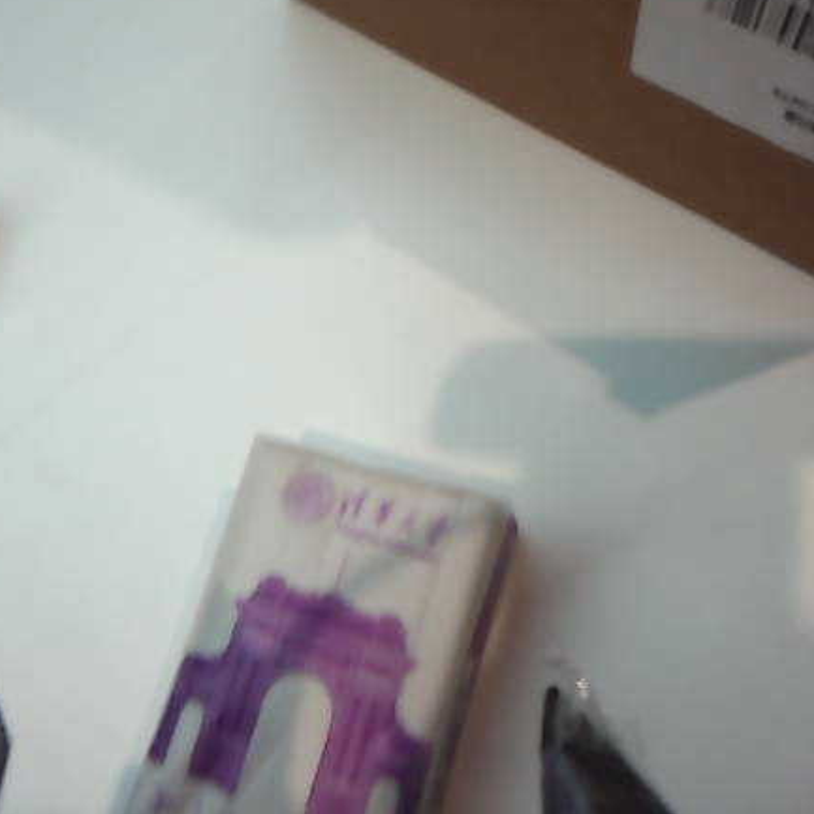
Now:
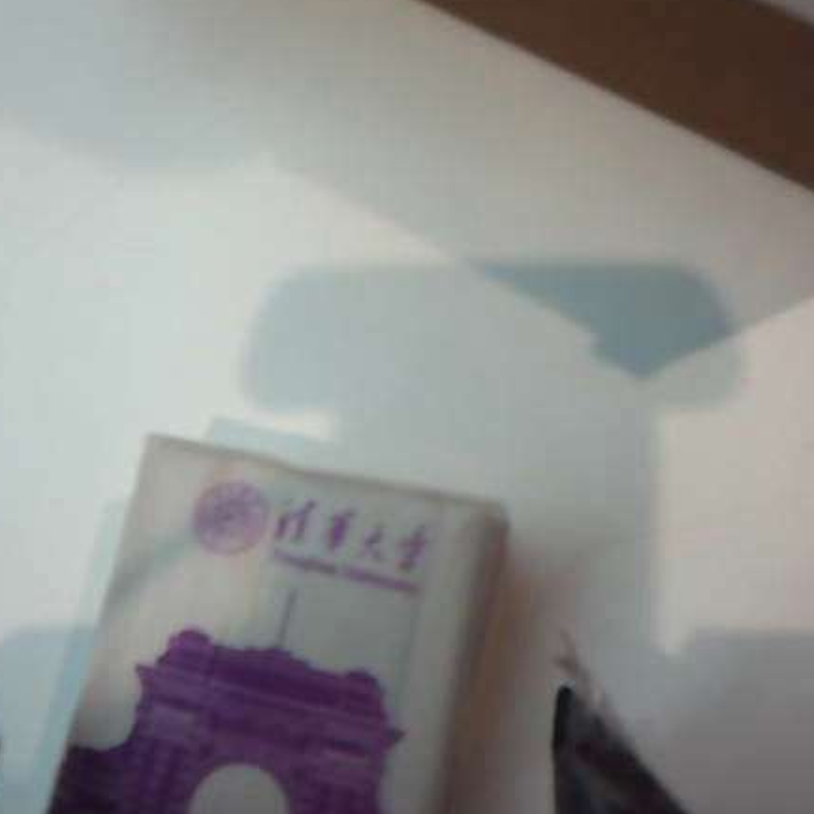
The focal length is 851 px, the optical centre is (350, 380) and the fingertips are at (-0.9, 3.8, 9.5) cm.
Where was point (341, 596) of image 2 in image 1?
[381, 560]
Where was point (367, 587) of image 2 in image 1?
[401, 555]
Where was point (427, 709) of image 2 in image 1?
[438, 650]
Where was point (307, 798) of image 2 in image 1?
[345, 703]
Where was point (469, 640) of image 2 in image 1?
[472, 600]
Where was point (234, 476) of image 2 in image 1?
[313, 469]
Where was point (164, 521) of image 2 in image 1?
[262, 497]
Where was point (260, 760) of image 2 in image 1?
[315, 673]
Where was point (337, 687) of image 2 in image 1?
[373, 625]
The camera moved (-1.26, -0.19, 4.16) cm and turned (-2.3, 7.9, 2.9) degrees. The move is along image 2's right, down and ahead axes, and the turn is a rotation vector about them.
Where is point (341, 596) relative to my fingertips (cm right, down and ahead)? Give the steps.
Same point in image 1: (381, 560)
Lens distortion: small
Without the rotation = (381, 560) rotated by (2.3, -7.9, -2.9) degrees = (272, 526)
Disparity in y = 526 - 596 = -70 px
Pixels from centre = 526 - 380 = 146 px
Depth = (focal length × move down - pixels from centre × move ahead) / disparity = (851 × (-0.19) - 146 × 4.16) / (-70) = (-161.69 - 607.36) / (-70) = -769.05 / (-70) = 11.0 cm
Right of the camera = (x - centre x) × depth / focal length = (341 - 350) × 11.0 / 851 = -0.1 cm
Down from the camera = (y - centre y) × depth / focal length = (596 - 380) × 11.0 / 851 = 2.8 cm
From the fingertips = (right, down, depth) - fingertips = (-0.1, 2.8, 11.0) - (-0.9, 3.8, 9.5) = (0.8, -1.0, 1.5) cm
If I closed now, would that point be between the fingertips? no
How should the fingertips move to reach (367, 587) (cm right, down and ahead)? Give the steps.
Same point in image 1: (401, 555)
Lens distortion: small
Without the rotation = (401, 555) rotated by (2.3, -7.9, -2.9) degrees = (291, 520)
Disparity in x = 291 - 367 = -76 px
Pixels from centre = 291 - 350 = -59 px
Depth = (focal length × move right - pixels from centre × move ahead) / disparity = (851 × (-1.26) - (-59) × 4.16) / (-76) = (-1072.26 - (-245.44)) / (-76) = -826.82 / (-76) = 10.9 cm
Right of the camera = (x - centre x) × depth / focal length = (367 - 350) × 10.9 / 851 = 0.2 cm
Down from the camera = (y - centre y) × depth / focal length = (587 - 380) × 10.9 / 851 = 2.7 cm
From the fingertips = (right, down, depth) - fingertips = (0.2, 2.7, 10.9) - (-0.9, 3.8, 9.5) = (1.1, -1.1, 1.4) cm
If I closed now, would that point be between the fingertips? no
